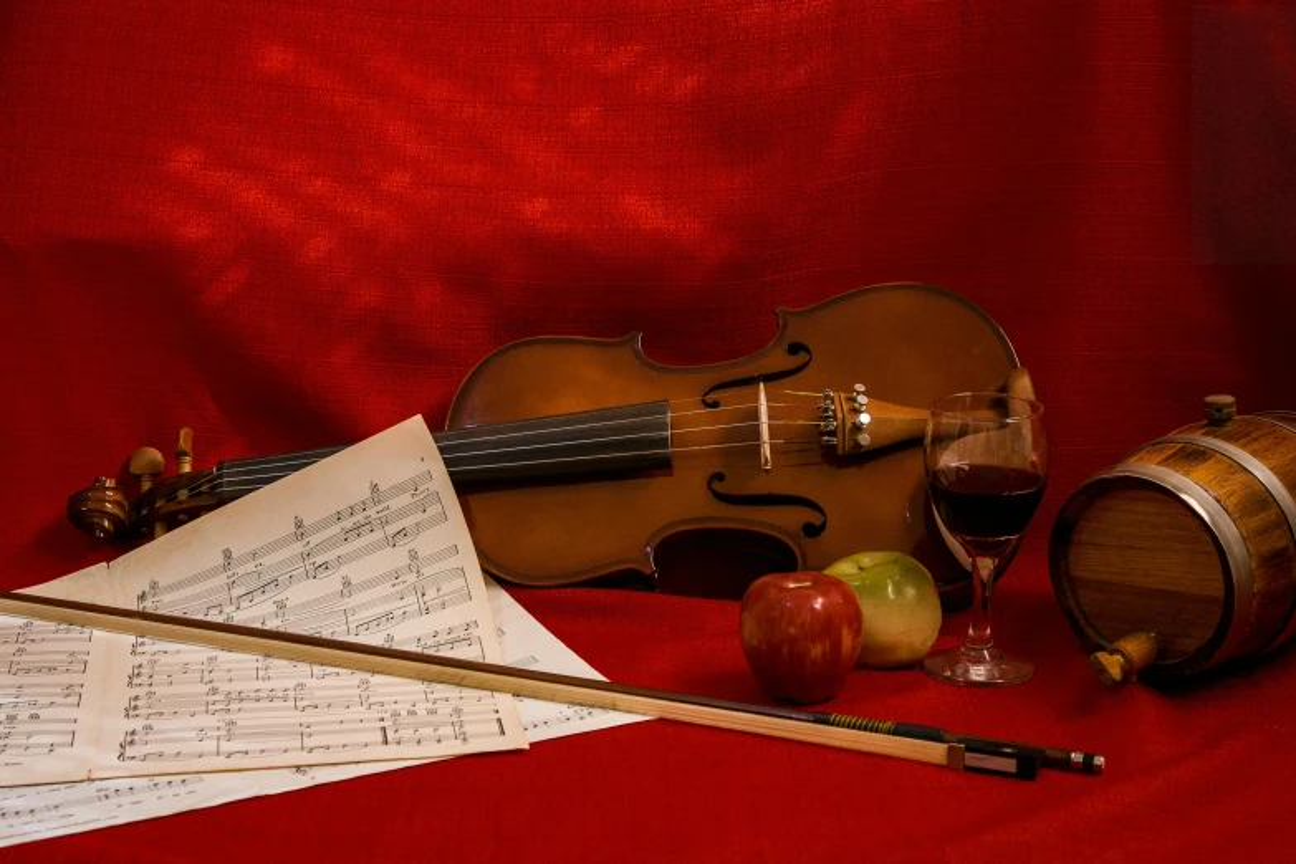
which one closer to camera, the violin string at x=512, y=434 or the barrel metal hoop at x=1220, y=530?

barrel metal hoop

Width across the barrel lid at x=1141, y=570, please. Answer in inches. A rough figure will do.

4

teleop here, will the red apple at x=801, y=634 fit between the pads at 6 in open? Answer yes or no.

yes

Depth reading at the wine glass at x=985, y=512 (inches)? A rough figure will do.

43

